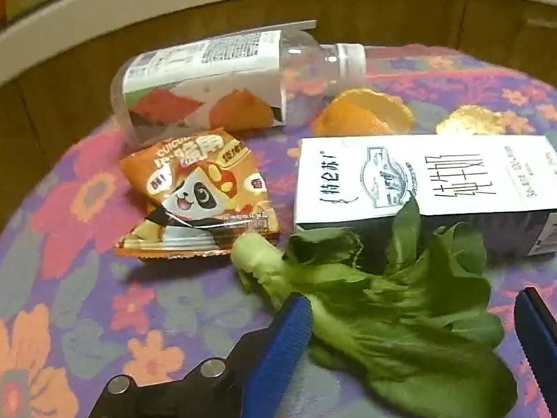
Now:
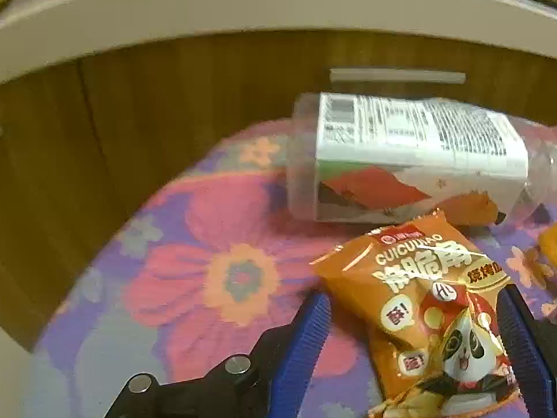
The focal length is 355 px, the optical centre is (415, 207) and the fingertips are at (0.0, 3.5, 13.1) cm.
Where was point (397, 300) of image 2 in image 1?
[158, 172]
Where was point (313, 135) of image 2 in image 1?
[122, 79]
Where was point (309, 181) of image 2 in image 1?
[124, 111]
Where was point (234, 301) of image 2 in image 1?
[86, 207]
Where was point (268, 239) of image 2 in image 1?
[115, 166]
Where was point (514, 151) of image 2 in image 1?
[266, 51]
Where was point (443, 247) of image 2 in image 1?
[202, 138]
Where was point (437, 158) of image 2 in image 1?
[197, 71]
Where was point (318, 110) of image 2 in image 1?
[133, 63]
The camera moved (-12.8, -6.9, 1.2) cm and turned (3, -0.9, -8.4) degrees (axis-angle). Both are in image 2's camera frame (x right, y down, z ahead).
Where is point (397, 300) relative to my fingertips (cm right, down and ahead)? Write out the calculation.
Same point in image 1: (158, 172)
Lens distortion: too large to triangulate
Depth by eye ≈ 14.5 cm
Right of the camera = (x - centre x) × depth / focal length = (397 - 415) × 14.5 / 355 = -0.7 cm
Down from the camera = (y - centre y) × depth / focal length = (300 - 207) × 14.5 / 355 = 3.8 cm
Offset = (right, down, depth) - fingertips = (-0.7, 3.8, 14.5) - (0.0, 3.5, 13.1) = (-0.7, 0.3, 1.4) cm
Between the fingers? maybe
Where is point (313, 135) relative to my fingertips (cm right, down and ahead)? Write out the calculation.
Same point in image 1: (122, 79)
Lens distortion: too large to triangulate
Depth by eye ≈ 15.7 cm
Right of the camera ≈ -4.7 cm
Down from the camera ≈ -3.3 cm
Offset = (right, down, depth) - fingertips = (-4.7, -3.3, 15.7) - (0.0, 3.5, 13.1) = (-4.7, -6.8, 2.6) cm
Between the fingers? no
